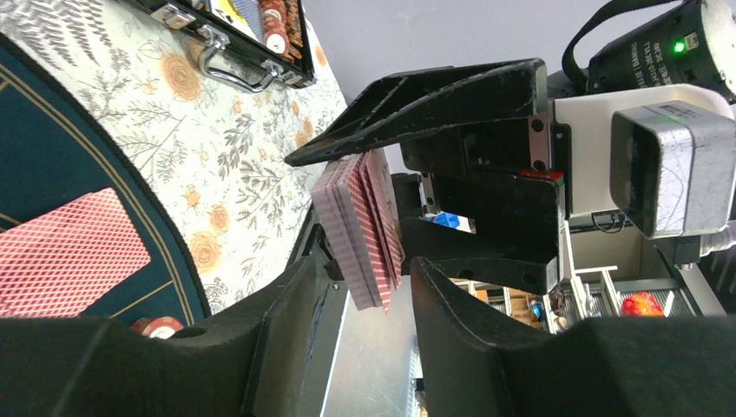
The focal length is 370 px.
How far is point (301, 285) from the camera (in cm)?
11.5
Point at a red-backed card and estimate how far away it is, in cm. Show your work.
Position in the image: (75, 251)
Edge pixels: (43, 215), (85, 307)
Size in the image = √((85 − 43)² + (307 − 215)²) = 101 px
Physical size ≈ 6.4 cm
Depth = focal length × physical size ÷ size in the image = 370 × 6.4 ÷ 101 = 23.4 cm
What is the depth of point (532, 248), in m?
0.20
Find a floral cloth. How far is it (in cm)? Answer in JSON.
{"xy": [206, 136], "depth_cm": 37.6}
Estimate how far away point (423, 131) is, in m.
0.17
